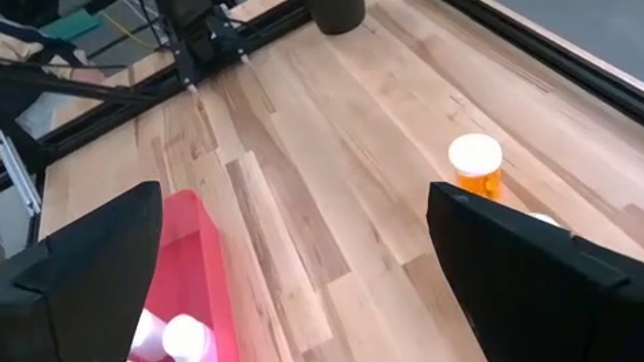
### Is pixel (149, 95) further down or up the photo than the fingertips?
up

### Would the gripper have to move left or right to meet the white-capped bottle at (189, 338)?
left

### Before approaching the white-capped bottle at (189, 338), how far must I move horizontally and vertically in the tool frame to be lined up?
left: 73 mm / down: 262 mm

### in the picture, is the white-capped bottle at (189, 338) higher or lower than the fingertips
lower

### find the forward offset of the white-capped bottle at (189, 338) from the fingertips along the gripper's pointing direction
204 mm

